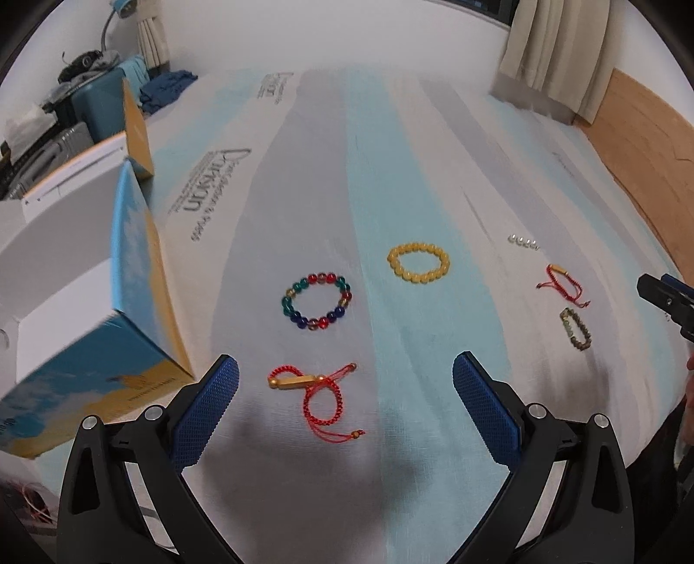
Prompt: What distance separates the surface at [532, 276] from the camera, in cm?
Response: 29.8 cm from the camera.

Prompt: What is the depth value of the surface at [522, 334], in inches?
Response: It's about 9.8 in away.

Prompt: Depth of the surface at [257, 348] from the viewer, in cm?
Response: 21.9 cm from the camera.

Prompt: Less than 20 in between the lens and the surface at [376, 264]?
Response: yes

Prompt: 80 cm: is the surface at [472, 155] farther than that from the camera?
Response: no

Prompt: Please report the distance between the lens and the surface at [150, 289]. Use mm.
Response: 177 mm.

